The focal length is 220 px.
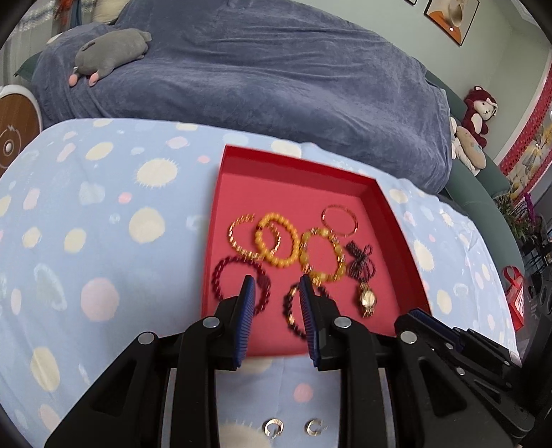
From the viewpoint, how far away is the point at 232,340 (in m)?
0.073

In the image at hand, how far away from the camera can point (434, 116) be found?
98.9cm

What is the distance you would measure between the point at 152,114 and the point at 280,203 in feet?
2.279

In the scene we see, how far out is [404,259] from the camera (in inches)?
9.87

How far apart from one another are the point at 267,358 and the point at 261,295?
0.209 feet

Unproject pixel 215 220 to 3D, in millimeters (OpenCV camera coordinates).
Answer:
(-70, -4, 247)

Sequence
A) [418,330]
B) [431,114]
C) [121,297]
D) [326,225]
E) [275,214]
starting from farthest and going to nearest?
[431,114], [326,225], [275,214], [121,297], [418,330]

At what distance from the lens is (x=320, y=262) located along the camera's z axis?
257mm

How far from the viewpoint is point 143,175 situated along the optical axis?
0.263 meters

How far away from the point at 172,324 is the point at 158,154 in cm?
25.5

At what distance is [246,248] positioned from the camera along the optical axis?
0.238 meters

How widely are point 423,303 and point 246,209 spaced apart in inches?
9.81

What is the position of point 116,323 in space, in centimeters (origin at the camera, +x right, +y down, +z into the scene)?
(-14.6, 9.1, 14.6)

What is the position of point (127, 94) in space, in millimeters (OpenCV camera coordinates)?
(-567, -495, 580)

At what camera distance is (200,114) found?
0.688 meters

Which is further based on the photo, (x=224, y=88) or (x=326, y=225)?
(x=224, y=88)

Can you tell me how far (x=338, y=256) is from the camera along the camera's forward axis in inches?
10.58

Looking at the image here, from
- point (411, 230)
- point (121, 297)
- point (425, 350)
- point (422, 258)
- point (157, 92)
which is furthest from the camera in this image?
point (157, 92)

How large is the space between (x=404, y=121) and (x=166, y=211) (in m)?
1.285

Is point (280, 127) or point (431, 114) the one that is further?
point (431, 114)

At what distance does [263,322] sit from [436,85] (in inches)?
71.06

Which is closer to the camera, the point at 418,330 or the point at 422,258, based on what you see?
the point at 418,330

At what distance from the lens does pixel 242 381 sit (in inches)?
6.04
